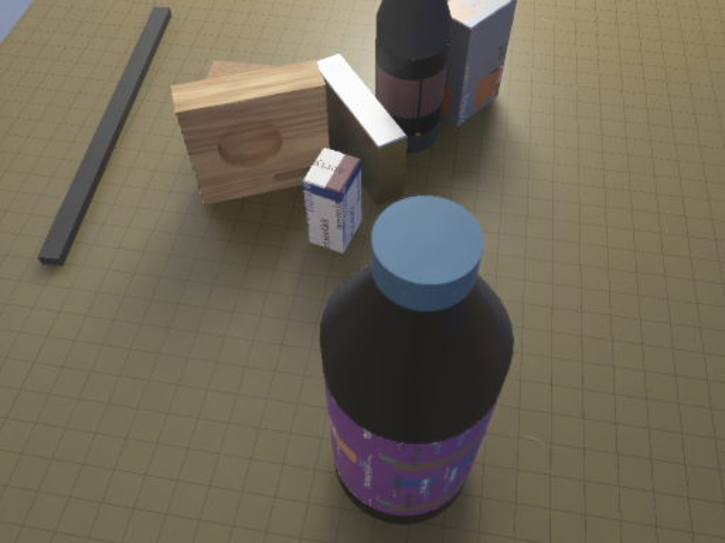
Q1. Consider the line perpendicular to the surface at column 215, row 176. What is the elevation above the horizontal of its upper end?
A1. 0°

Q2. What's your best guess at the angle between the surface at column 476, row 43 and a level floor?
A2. 90°

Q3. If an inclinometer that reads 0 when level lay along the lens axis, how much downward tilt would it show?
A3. 55°

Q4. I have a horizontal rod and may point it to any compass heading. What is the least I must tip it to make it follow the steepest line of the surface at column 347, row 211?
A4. 90°

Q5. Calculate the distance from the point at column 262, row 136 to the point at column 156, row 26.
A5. 0.175m

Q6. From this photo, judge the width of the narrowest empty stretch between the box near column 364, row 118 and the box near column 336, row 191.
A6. 0.015m

